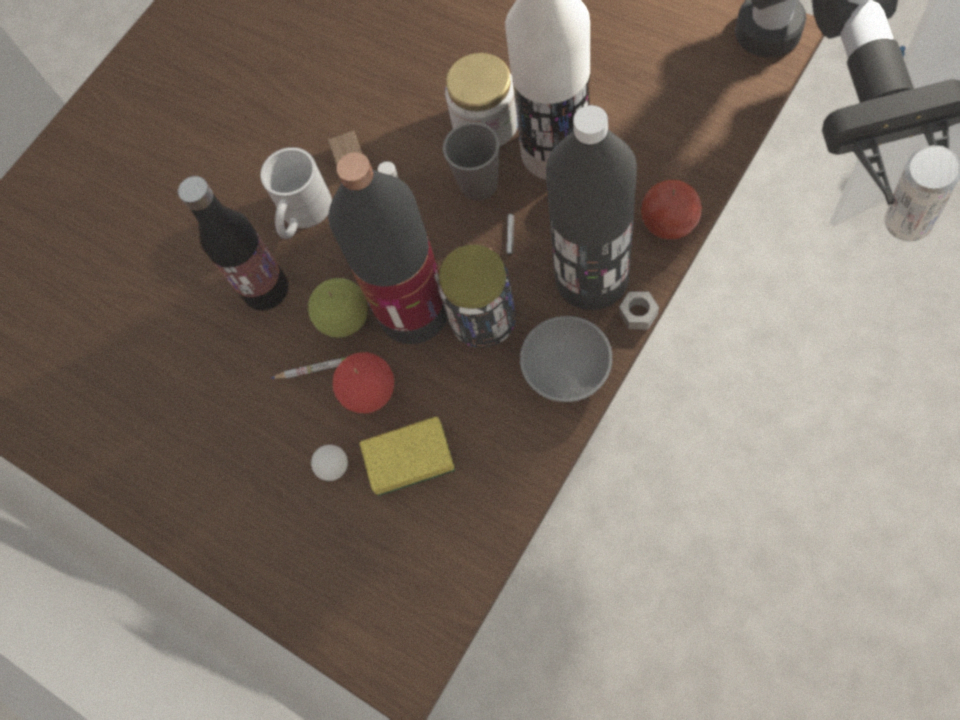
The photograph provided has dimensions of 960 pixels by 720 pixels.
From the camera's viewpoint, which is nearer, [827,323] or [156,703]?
[156,703]

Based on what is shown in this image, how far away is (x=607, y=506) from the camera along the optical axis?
1.950m

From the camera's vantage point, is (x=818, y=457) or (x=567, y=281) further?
(x=818, y=457)

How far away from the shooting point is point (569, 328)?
1093 mm

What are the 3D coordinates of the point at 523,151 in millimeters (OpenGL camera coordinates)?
(54, 259, -1175)

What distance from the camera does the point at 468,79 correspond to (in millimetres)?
1147

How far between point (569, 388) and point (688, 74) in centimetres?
46.1

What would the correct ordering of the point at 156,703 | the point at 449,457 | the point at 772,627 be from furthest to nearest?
the point at 772,627 > the point at 449,457 > the point at 156,703

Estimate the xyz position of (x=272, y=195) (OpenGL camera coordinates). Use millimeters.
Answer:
(-252, 199, -1147)

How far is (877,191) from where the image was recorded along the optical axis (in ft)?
6.793

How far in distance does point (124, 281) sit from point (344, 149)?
32.7 centimetres

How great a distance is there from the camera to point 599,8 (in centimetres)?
128.4

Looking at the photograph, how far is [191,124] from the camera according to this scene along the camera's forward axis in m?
1.288

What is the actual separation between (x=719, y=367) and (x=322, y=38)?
112.6 centimetres

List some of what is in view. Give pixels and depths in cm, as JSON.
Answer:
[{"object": "bottle", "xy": [591, 211], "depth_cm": 91.1}, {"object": "mug", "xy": [290, 178], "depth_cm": 120.9}]

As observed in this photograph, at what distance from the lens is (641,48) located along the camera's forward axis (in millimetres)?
1251

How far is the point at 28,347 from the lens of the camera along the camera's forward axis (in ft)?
3.890

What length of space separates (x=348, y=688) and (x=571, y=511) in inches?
40.16
